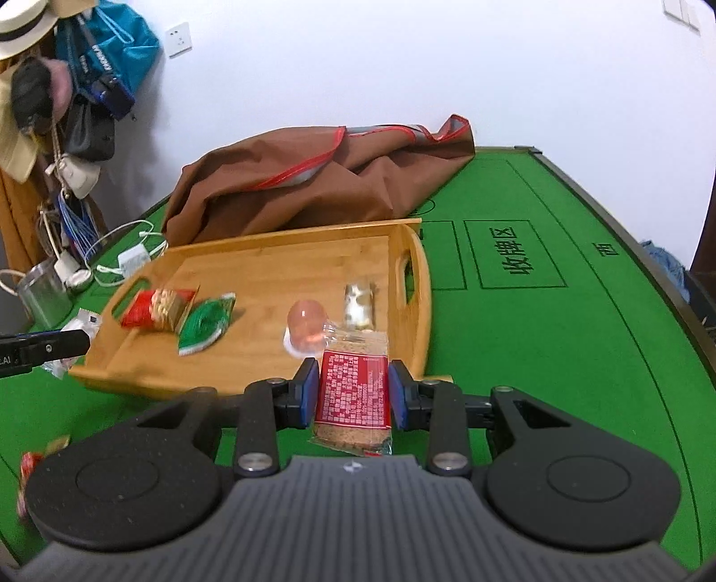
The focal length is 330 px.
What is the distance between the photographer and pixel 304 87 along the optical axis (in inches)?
28.92

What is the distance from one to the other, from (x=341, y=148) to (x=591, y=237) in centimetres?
38.2

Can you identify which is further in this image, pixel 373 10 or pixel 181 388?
pixel 373 10

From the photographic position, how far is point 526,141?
71.4cm

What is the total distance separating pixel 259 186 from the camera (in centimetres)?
39.8

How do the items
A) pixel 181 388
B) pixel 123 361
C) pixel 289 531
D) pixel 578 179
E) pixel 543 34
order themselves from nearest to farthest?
pixel 289 531, pixel 181 388, pixel 123 361, pixel 543 34, pixel 578 179

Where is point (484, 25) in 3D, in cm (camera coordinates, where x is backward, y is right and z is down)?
(-56.4, 31.2, -61.5)

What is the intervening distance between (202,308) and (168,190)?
88.7 centimetres

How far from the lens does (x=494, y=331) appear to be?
0.883ft

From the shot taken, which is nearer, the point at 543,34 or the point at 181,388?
the point at 181,388

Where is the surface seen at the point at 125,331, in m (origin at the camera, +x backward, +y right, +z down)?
(-0.323, -0.265, 0.054)

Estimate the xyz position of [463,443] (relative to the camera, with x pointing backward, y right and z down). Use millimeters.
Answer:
(-63, 24, 34)

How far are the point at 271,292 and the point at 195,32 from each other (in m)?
0.852

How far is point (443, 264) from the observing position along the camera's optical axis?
36.2 centimetres

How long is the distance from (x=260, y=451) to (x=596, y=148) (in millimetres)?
997

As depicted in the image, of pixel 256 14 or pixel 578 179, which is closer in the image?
pixel 256 14

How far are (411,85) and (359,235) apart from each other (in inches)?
20.58

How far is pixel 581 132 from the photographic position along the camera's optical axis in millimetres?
658

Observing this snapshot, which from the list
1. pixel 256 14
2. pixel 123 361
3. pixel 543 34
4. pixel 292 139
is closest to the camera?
pixel 123 361

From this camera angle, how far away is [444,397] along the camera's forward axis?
3.43 inches

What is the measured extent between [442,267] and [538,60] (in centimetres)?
67.6

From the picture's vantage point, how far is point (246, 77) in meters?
0.731

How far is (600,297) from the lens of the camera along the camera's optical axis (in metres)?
0.274
